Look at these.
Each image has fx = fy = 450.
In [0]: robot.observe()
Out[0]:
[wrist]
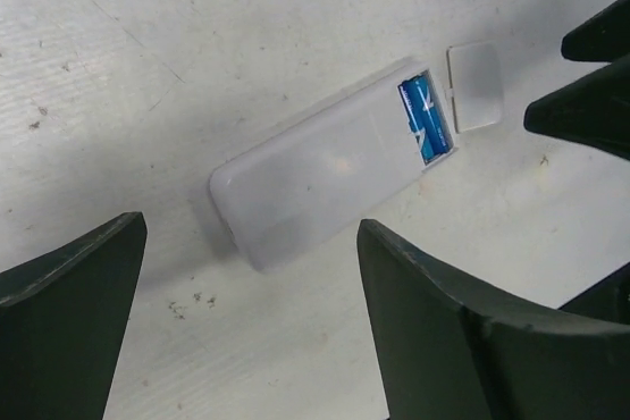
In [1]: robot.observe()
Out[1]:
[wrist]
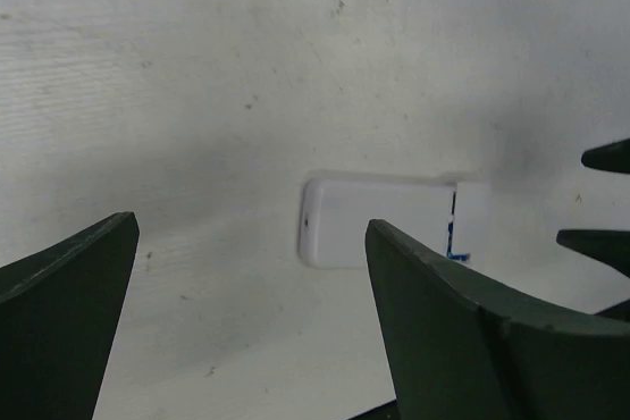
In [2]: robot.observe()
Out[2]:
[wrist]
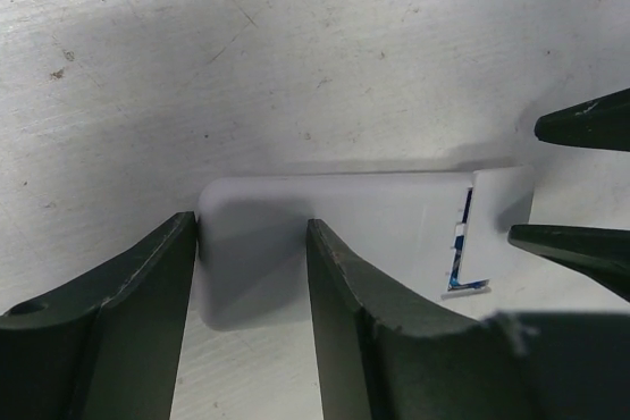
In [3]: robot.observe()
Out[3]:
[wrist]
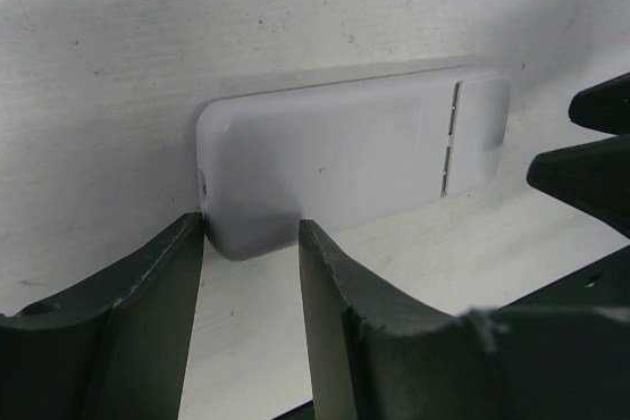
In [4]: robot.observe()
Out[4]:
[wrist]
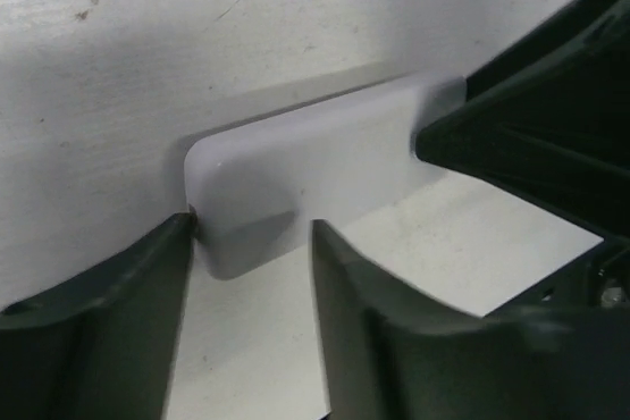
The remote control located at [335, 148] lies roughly 4 cm from the fingertips.
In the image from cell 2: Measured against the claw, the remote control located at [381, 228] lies right.
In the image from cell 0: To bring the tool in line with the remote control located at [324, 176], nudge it right.
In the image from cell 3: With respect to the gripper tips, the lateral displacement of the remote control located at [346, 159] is 3 cm right.
